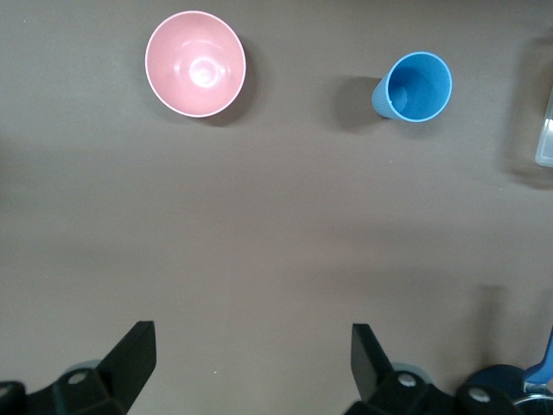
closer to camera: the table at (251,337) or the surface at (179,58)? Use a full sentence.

Out of the table at (251,337) and the surface at (179,58), closest to the camera is the surface at (179,58).

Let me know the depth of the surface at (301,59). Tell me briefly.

The surface at (301,59) is at a depth of 19.6 inches.

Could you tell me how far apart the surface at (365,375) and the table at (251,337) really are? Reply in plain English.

Straight-line distance, the surface at (365,375) to the table at (251,337): 19.2 inches.

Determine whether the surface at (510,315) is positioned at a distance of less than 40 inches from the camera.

yep

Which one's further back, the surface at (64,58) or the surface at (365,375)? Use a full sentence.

Between the surface at (64,58) and the surface at (365,375), the object deeper in the scene is the surface at (64,58).

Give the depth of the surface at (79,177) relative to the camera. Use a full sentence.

Looking through the camera, the surface at (79,177) is about 20.8 inches away.

